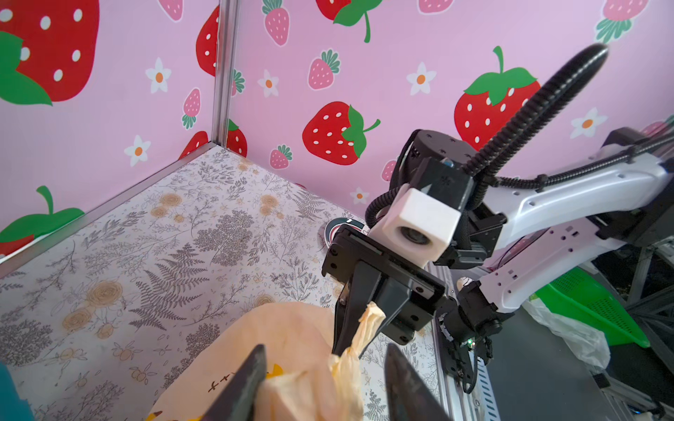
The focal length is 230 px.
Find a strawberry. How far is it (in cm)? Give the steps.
Location: (333, 135)
Edge pixels: (311, 119), (365, 146)
Span in pixels = √((365 − 311)² + (146 − 119)²) = 60 px
Actual span ≈ 17.0 cm
Distance from the camera = focal length × actual span / span in pixels = 230 × 17.0 / 60 = 65.2 cm
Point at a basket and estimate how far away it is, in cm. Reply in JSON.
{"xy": [597, 309], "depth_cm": 68.8}
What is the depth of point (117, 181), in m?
0.479
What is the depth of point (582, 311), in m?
0.645
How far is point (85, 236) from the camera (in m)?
0.397
